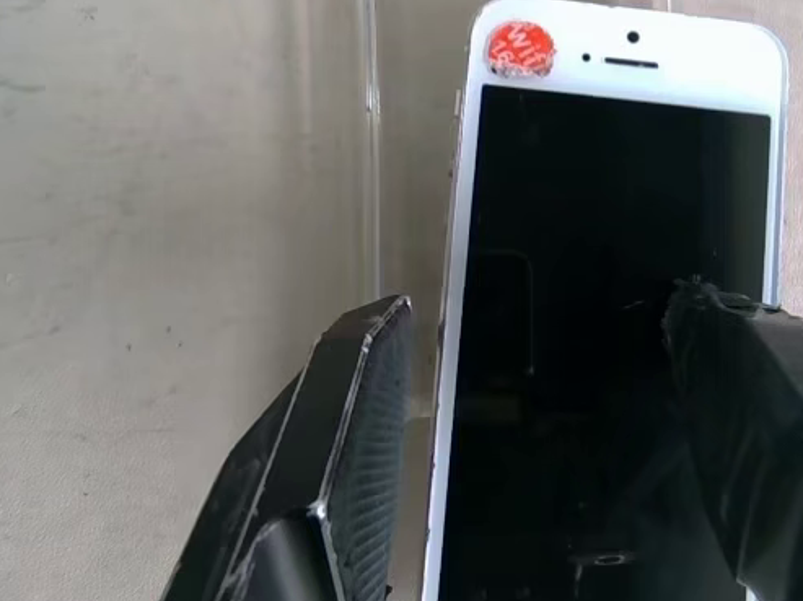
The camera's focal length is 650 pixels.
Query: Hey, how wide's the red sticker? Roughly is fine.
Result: 1 cm
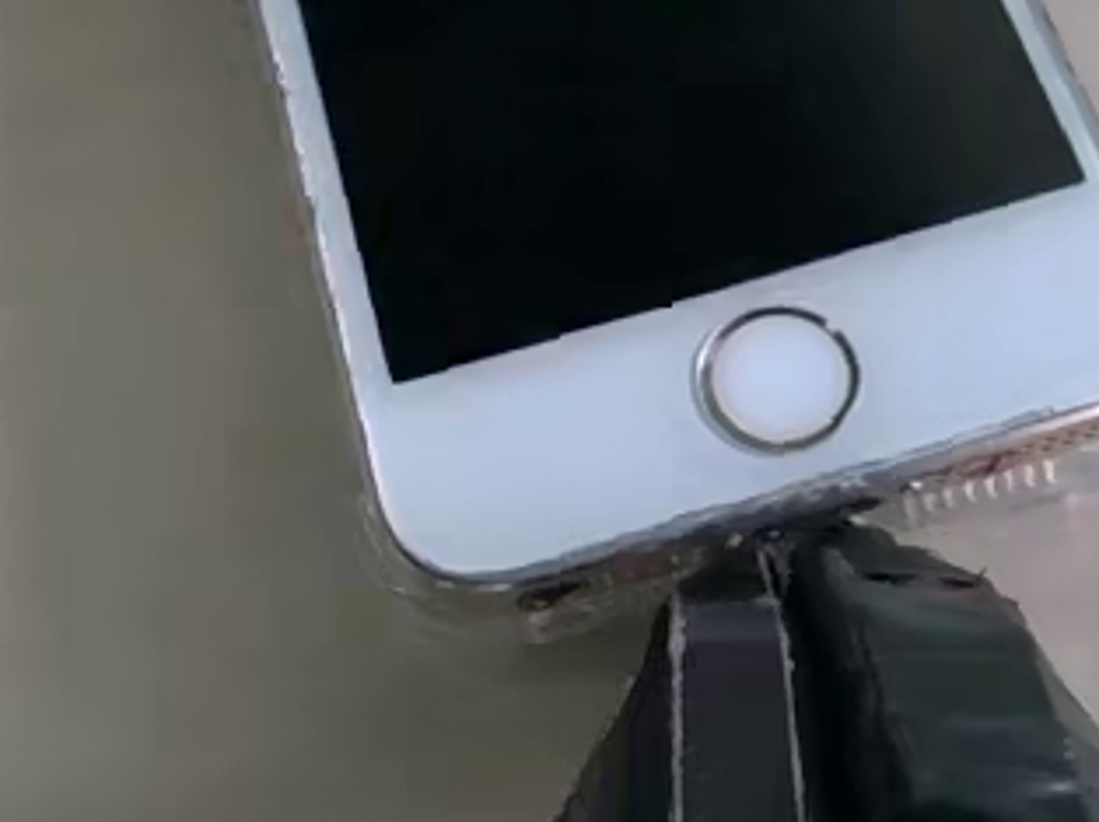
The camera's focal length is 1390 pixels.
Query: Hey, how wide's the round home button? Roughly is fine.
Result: 1 cm
